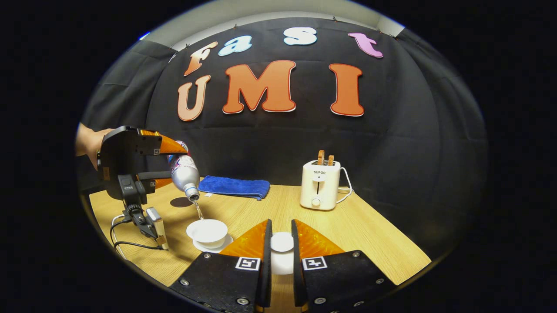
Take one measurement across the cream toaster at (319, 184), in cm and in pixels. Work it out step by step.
Physical size ≈ 11.8 cm
Endpoints: (301, 182), (338, 186)
Apparent size = √((338 − 301)² + (186 − 182)²) = 37 px
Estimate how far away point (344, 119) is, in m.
0.53
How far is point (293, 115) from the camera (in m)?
0.58
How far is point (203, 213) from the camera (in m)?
0.36
